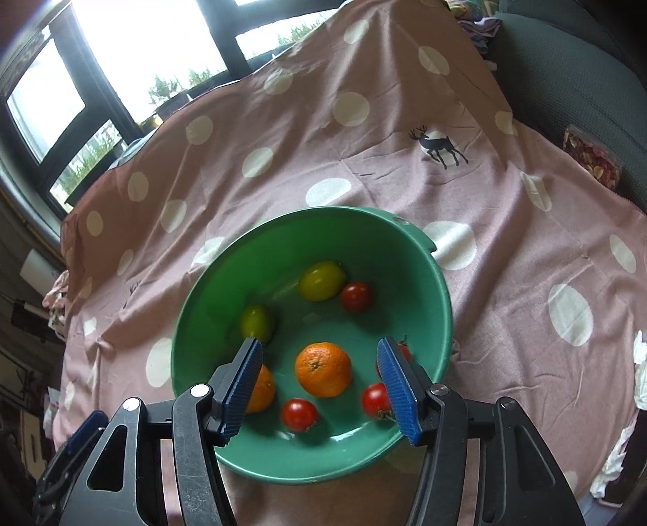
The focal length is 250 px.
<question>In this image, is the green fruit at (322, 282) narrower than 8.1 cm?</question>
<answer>Yes.</answer>
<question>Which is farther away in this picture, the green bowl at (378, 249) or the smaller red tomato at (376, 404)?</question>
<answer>The green bowl.</answer>
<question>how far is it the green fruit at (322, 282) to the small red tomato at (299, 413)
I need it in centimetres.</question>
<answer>11.5 cm.</answer>
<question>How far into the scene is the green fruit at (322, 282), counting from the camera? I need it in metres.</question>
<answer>0.225 m.</answer>
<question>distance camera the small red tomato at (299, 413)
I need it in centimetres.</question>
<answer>16.8 cm.</answer>
